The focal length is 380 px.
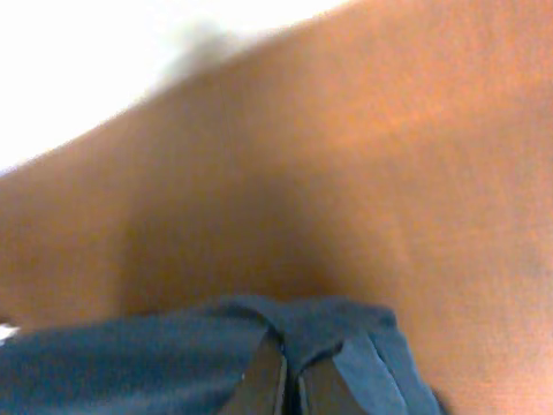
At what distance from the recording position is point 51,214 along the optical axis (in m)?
0.563

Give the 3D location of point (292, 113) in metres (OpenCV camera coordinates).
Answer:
(0.015, -0.090, 0.360)

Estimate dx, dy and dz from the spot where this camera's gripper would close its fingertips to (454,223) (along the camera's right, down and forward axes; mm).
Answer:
(136, -22, 191)

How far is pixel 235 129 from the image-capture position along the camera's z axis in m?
0.394

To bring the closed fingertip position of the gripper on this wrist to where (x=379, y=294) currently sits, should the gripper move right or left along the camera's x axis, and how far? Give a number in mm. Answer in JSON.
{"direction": "right", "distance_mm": 84}

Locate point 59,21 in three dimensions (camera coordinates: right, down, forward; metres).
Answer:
(-0.181, -0.155, 0.316)

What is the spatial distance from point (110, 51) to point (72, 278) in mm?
327

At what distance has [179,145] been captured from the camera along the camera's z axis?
43.4cm

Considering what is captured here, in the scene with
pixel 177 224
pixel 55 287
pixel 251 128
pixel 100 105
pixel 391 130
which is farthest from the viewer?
pixel 55 287

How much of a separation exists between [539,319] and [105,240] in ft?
1.568

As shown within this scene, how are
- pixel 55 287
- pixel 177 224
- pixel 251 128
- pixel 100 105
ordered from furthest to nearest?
pixel 55 287, pixel 100 105, pixel 177 224, pixel 251 128

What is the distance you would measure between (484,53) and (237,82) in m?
0.231

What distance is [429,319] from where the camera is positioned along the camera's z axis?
0.963ft

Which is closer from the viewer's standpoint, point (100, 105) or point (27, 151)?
point (100, 105)

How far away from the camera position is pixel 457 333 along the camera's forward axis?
0.283 m

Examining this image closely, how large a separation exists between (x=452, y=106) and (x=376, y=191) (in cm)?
9.0

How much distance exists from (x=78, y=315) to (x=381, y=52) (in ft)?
1.656

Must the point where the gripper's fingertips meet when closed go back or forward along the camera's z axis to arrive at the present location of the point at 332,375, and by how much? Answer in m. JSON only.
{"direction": "back", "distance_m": 0.029}

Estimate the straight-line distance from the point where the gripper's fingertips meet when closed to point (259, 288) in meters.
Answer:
0.285

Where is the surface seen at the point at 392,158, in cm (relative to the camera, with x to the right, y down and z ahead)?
(9.8, -4.1, 31.1)

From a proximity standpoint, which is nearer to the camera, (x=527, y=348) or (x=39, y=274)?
(x=527, y=348)

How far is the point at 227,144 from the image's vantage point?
39.9 centimetres

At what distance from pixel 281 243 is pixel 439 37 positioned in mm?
224

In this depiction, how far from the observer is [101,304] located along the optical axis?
499 millimetres

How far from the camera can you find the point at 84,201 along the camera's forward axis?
1.712 feet

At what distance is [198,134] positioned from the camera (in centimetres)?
41.9
